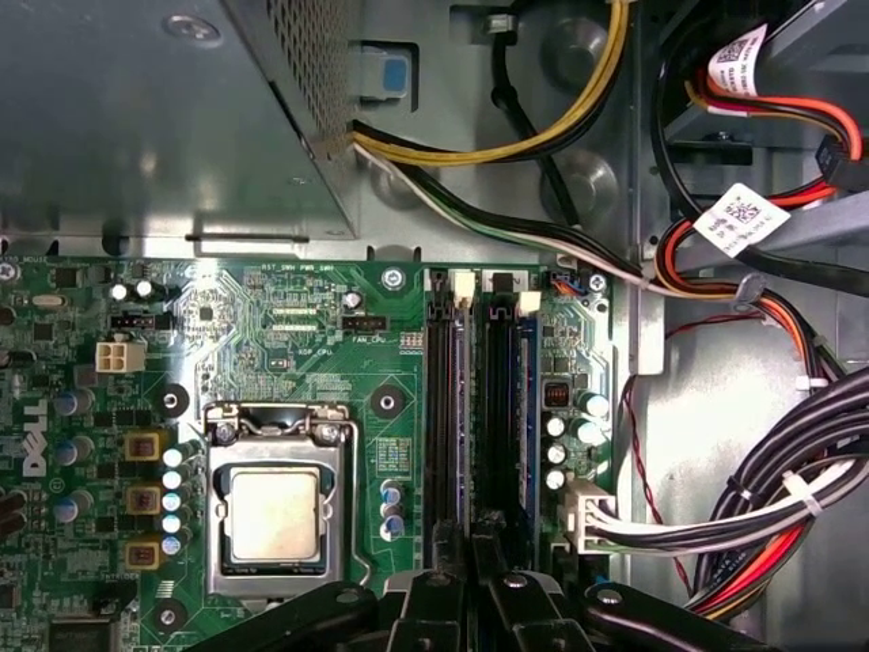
Is the width of the square silver processor socket above 74 millimeters? No
How much distance separates the camera from the green motherboard? About 177 millimeters
